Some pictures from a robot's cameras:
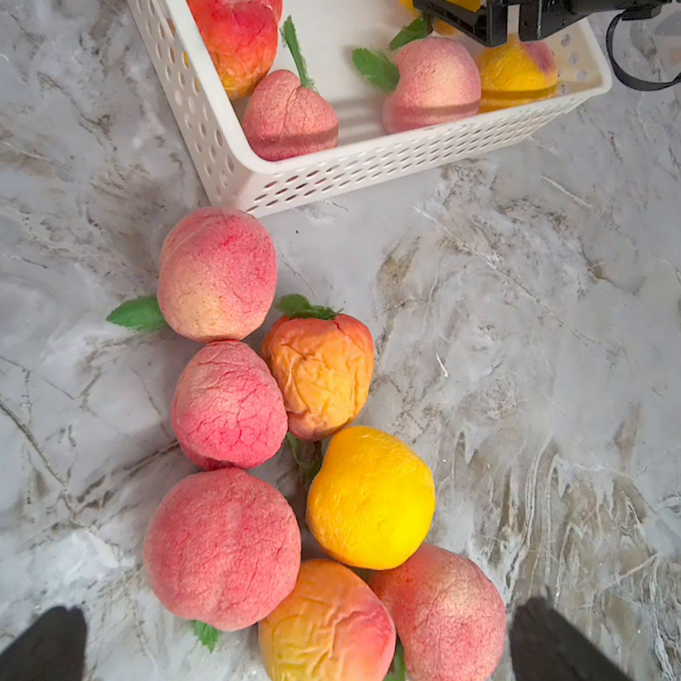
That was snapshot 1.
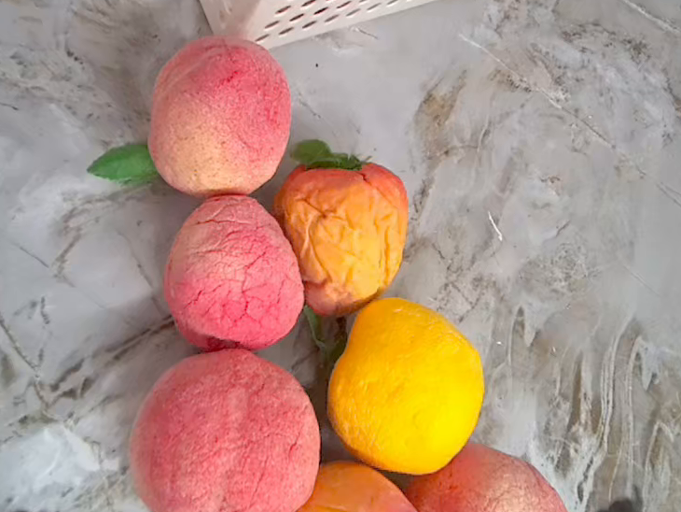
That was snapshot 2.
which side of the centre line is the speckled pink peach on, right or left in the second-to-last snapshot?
Left.

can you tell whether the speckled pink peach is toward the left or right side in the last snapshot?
Left.

